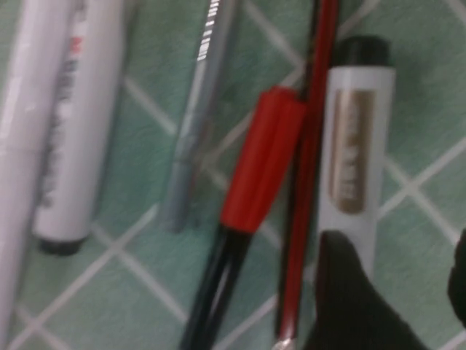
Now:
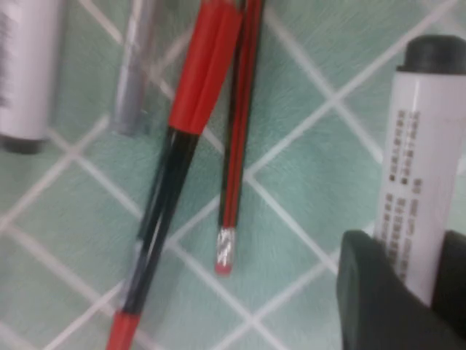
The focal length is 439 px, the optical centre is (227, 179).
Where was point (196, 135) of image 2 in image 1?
[251, 233]
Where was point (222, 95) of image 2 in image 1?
[280, 185]
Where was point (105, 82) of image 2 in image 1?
[153, 172]
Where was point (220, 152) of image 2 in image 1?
[278, 247]
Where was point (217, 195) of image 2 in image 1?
[273, 296]
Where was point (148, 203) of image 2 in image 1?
[196, 306]
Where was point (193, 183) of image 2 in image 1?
[246, 281]
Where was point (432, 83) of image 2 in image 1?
out of view
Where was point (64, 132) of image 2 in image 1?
[106, 226]
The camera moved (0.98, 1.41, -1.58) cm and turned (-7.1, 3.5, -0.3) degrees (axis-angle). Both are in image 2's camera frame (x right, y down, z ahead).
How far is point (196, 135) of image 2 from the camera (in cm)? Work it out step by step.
Same point in image 1: (251, 233)
Lens distortion: small
With the camera's turn undone = (251, 233) rotated by (7.1, -3.5, 0.3) degrees = (224, 178)
Disparity in y = 178 − 135 = 43 px
Pixels from centre = 178 − 179 = -1 px
Depth = (focal length × move down − pixels from centre × move ahead) / disparity = (439 × 1.41 − (-1) × (-1.58)) / 43 = (618.99 − 1.58) / 43 = 617.41 / 43 = 14.4 cm
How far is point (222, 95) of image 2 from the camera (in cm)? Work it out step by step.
Same point in image 1: (280, 185)
Lens distortion: small
With the camera's turn undone = (280, 185) rotated by (7.1, -3.5, 0.3) degrees = (253, 131)
Disparity in y = 131 − 95 = 36 px
Pixels from centre = 131 − 179 = -48 px
Depth = (focal length × move down − pixels from centre × move ahead) / disparity = (439 × 1.41 − (-48) × (-1.58)) / 36 = (618.99 − 75.84) / 36 = 543.15 / 36 = 15.1 cm
